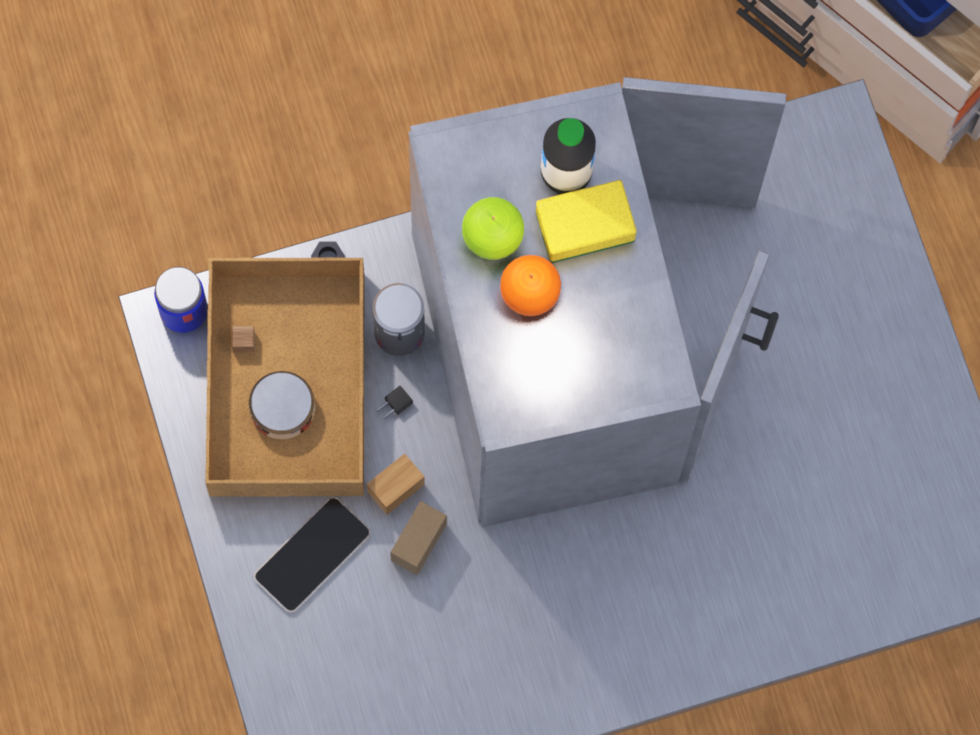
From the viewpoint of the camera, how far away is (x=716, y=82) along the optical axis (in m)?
5.366

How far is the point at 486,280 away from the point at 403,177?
54.72 inches

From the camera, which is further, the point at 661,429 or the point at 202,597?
the point at 202,597

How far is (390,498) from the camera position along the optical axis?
4.247 meters

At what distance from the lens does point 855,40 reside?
5.076m

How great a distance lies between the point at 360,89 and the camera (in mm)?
5355

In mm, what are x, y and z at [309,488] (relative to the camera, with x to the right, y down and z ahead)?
(-231, 156, 4252)

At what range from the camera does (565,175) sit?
3907mm

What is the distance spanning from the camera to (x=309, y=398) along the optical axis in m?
4.288

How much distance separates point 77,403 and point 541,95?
2.935 ft

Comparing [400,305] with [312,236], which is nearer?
[400,305]

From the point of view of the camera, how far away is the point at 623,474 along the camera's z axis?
4.176 metres

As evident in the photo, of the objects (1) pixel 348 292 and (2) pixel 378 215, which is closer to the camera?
(1) pixel 348 292

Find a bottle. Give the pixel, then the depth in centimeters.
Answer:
[567,155], 386.8 centimeters

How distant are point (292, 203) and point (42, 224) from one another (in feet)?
1.311

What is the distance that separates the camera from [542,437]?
3897mm

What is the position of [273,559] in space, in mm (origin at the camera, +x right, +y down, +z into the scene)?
(-278, 247, 4261)

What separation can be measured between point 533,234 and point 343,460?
0.502 meters

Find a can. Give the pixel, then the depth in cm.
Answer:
[282,405], 428.5 cm
